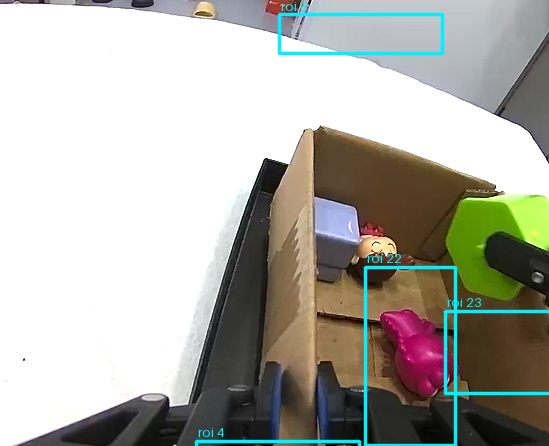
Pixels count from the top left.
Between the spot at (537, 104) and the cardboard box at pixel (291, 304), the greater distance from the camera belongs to the spot at (537, 104).
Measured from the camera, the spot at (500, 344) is 212 millimetres away.
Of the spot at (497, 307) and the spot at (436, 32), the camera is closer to the spot at (497, 307).
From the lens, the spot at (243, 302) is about 243 millimetres away.
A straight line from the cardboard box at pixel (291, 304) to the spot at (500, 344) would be 149 millimetres long.
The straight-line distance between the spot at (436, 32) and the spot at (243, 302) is 1497 millimetres.
